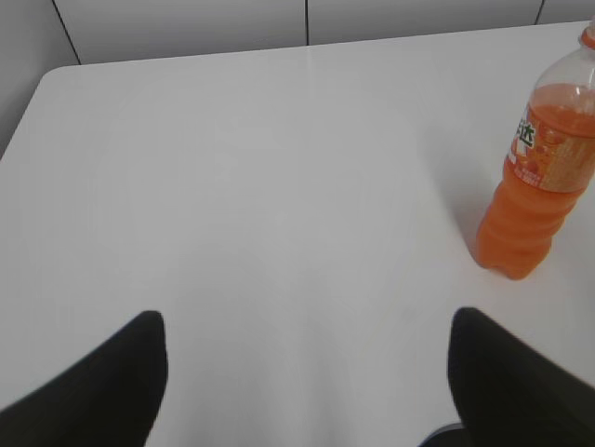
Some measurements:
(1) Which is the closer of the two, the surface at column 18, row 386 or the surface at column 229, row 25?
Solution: the surface at column 18, row 386
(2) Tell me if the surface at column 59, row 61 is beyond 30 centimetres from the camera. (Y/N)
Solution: Y
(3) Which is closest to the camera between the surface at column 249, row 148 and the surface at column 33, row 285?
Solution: the surface at column 33, row 285
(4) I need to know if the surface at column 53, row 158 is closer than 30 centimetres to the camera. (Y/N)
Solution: N
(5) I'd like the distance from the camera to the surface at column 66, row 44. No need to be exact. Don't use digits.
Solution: seventy-five centimetres
